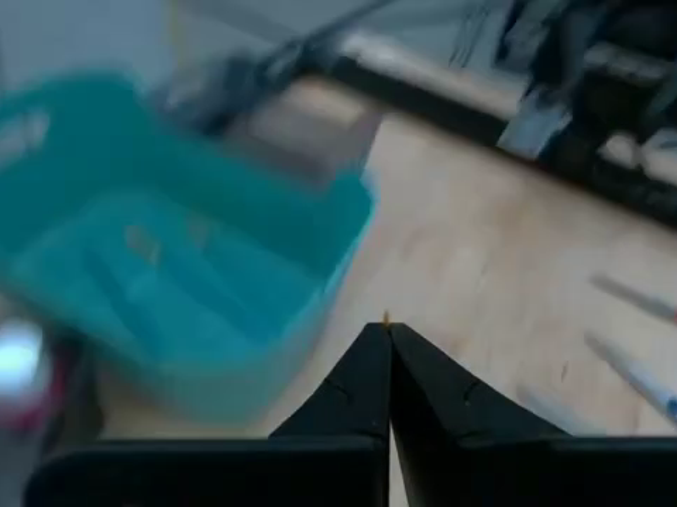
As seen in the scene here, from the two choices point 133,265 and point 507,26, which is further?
point 133,265

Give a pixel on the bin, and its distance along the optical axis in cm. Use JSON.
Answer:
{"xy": [153, 268], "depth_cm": 38.2}

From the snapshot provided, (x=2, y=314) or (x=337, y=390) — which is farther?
(x=2, y=314)

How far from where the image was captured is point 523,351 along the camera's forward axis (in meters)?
0.373

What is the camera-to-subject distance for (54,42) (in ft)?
7.746

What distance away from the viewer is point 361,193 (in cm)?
30.8

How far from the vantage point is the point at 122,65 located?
90.09 inches

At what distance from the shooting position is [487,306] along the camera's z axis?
402 millimetres

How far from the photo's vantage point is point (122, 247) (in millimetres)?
393

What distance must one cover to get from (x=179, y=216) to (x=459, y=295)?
0.867 ft

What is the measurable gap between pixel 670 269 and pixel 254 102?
18.86 inches

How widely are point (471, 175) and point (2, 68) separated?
2.500 meters

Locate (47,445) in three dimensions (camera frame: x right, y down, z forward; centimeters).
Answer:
(-14.5, 9.6, 22.4)

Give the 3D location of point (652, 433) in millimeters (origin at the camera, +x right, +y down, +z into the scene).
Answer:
(235, 135, 336)

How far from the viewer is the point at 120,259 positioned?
0.384 metres

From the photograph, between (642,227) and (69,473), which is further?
(642,227)

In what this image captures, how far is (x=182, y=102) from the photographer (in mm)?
458

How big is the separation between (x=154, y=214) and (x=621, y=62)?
0.397m
